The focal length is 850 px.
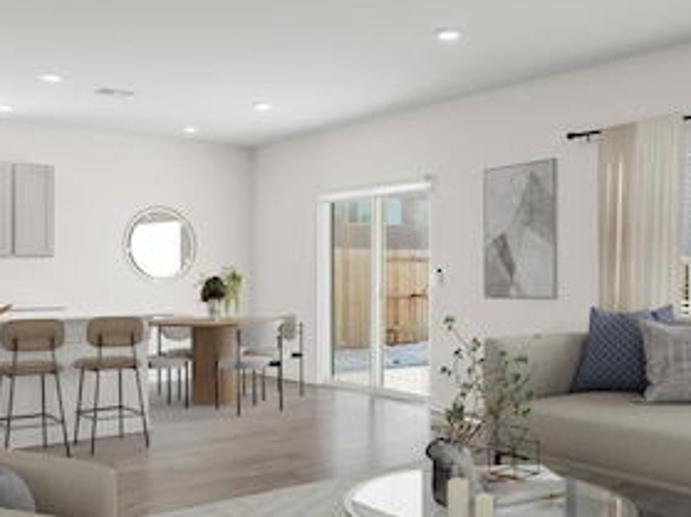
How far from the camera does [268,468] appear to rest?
5110 mm

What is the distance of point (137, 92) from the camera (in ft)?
23.8

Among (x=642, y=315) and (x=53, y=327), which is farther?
(x=53, y=327)

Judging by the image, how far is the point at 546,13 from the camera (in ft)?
16.4

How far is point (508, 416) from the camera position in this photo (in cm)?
456

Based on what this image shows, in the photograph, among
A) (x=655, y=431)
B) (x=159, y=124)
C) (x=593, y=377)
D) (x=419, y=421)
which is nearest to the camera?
(x=655, y=431)

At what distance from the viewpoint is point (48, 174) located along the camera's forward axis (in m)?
8.61

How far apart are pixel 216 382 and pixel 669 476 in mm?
4776

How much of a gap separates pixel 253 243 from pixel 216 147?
46.1 inches

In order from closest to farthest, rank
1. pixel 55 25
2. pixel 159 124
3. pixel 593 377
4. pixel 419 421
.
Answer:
1. pixel 593 377
2. pixel 55 25
3. pixel 419 421
4. pixel 159 124

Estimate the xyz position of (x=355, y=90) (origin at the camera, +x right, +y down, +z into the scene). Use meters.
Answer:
(0.10, -1.37, 7.10)

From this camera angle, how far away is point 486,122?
23.0ft

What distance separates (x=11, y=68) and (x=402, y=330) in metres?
4.07

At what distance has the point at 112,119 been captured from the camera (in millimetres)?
8491

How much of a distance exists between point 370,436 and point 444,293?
5.68 ft

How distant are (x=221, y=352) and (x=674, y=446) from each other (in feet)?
15.9

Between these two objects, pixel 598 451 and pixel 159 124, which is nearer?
pixel 598 451

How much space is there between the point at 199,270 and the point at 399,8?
5.28m

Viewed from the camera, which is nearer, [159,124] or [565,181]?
[565,181]

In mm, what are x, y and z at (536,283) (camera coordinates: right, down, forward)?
(1485, 198, 6484)

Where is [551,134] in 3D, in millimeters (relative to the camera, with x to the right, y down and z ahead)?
(1567, -929, 6416)

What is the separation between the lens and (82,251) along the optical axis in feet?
29.1

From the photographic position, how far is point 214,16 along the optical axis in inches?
205
